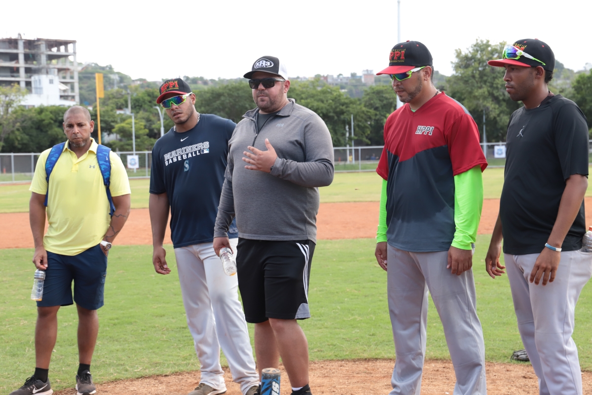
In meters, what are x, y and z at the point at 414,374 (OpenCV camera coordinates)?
(0.78, 1.16, 3.79)

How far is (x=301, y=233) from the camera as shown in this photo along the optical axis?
398 centimetres

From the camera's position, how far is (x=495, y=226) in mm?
3998

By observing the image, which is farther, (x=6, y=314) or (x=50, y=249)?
(x=6, y=314)

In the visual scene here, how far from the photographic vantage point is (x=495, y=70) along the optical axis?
62062 millimetres

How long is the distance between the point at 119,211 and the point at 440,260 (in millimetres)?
2866

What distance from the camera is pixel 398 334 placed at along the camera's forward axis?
3.82m

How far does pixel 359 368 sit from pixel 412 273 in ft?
5.95

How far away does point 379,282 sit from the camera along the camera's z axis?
347 inches

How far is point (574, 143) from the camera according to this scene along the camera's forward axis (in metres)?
3.32

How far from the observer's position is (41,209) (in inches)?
196

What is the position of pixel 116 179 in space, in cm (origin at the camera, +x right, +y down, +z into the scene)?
(-157, -16, 503)

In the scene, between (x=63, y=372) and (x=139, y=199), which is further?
(x=139, y=199)

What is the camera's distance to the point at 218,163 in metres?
4.80

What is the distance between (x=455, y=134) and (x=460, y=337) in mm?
1241

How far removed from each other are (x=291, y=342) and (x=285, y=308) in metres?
0.23

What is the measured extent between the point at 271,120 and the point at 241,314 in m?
1.59

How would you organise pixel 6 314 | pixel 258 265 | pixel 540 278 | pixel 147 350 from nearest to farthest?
1. pixel 540 278
2. pixel 258 265
3. pixel 147 350
4. pixel 6 314

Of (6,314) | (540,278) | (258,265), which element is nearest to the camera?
(540,278)

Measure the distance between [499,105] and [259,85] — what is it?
205 ft

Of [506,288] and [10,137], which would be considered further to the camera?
[10,137]

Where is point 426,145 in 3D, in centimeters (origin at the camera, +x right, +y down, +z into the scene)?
(81, -32, 357)

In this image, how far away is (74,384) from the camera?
5004 mm
